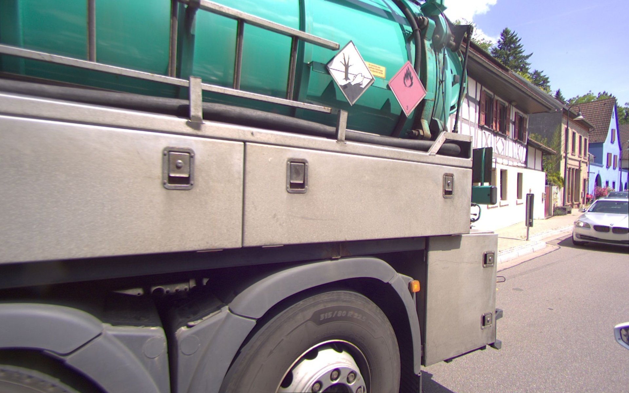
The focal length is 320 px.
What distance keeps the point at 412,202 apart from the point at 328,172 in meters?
0.67

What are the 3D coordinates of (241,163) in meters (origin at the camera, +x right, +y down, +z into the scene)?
(-0.33, -0.15, 1.42)

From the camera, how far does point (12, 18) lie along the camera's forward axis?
107 centimetres

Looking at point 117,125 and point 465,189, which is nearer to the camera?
point 117,125

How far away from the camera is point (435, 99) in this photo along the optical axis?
2232 mm

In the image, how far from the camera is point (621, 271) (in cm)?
645

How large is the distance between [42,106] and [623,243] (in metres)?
13.7

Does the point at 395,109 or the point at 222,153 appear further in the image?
the point at 395,109

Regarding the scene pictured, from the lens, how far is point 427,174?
1.69m

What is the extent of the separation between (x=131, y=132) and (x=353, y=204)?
0.95 m

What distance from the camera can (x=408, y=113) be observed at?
89.6 inches

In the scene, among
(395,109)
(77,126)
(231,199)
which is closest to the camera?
(77,126)

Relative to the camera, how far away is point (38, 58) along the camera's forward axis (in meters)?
1.15

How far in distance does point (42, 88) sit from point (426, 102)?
2.04m

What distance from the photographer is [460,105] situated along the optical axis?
2.45 m

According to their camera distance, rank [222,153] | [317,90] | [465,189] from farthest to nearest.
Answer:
[465,189] > [317,90] > [222,153]

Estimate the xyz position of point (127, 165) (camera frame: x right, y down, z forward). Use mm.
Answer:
(-696, -119, 1183)

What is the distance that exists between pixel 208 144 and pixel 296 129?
41 cm

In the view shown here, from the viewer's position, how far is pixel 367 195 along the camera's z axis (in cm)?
158

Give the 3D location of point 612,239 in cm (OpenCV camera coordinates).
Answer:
(848, 112, 925)

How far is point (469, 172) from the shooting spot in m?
2.07

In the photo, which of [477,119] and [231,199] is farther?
[477,119]

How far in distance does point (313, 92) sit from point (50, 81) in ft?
3.74
